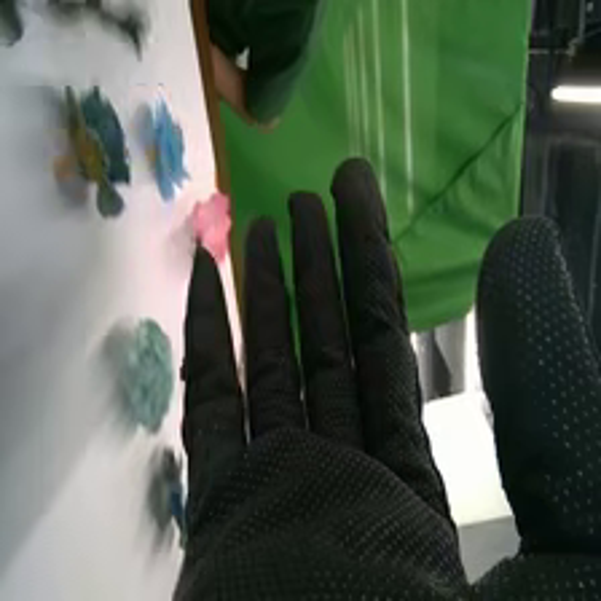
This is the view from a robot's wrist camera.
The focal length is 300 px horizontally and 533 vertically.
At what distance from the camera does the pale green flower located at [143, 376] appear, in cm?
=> 19.4
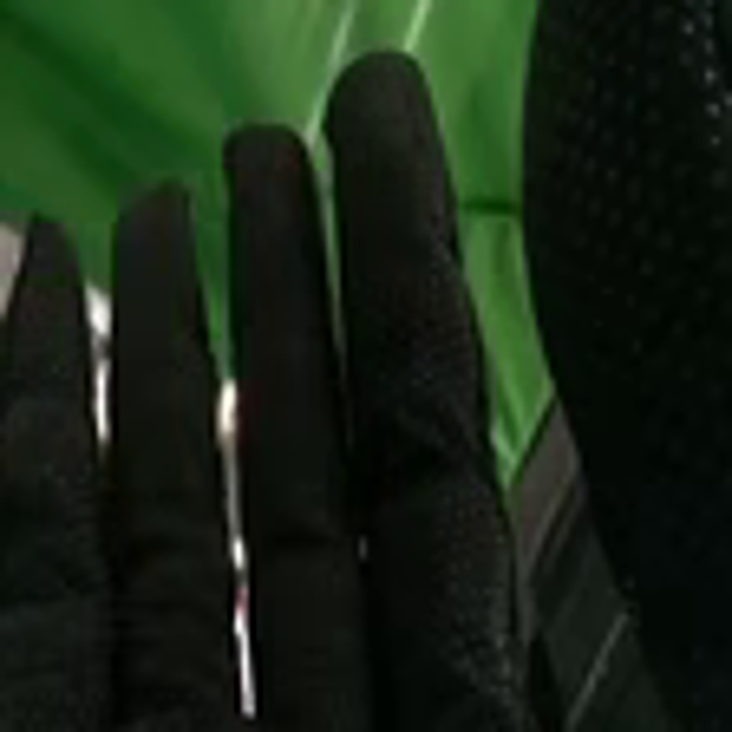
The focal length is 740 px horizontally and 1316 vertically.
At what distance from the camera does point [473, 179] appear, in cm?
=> 143.7
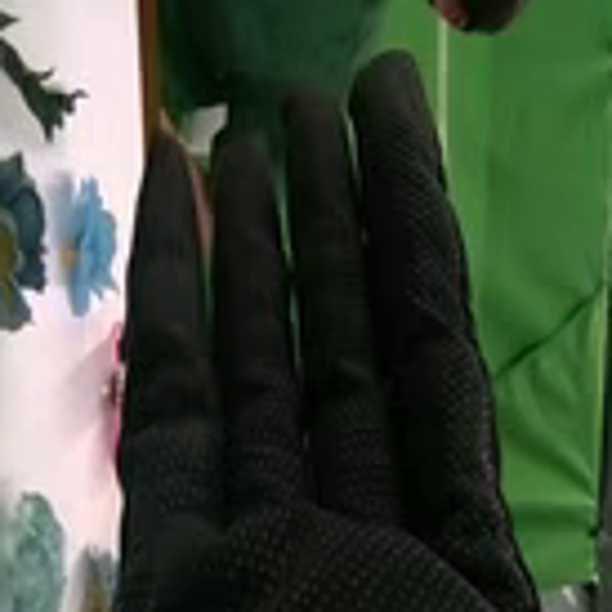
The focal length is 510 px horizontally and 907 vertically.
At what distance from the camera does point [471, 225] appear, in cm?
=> 135.7
